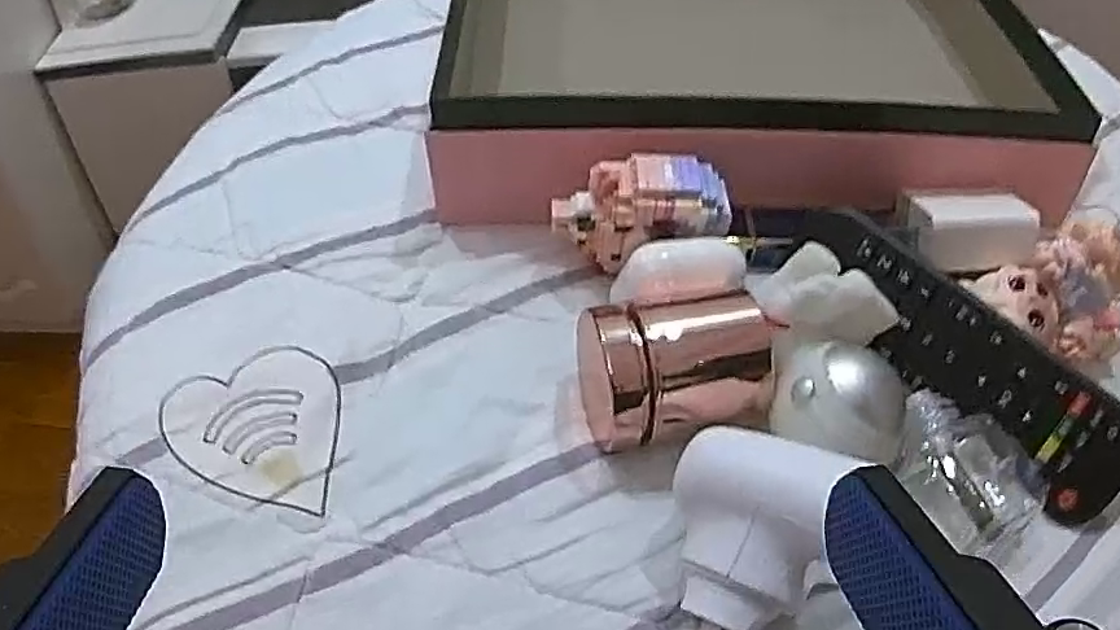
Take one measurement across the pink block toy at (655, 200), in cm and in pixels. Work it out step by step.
True span ≈ 6.2 cm
Opposite edges: (560, 234), (722, 177)
Span in pixels = √((722 - 560)² + (234 - 177)²) = 172 px
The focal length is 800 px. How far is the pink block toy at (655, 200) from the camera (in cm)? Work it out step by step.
Depth = focal length · true span / span in pixels = 800 · 6.2 / 172 = 28.8 cm
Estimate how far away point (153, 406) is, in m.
0.263
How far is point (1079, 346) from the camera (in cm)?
22.8
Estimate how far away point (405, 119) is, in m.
0.373
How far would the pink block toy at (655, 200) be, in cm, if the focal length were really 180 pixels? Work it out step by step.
Depth = focal length · true span / span in pixels = 180 · 6.2 / 172 = 6.5 cm
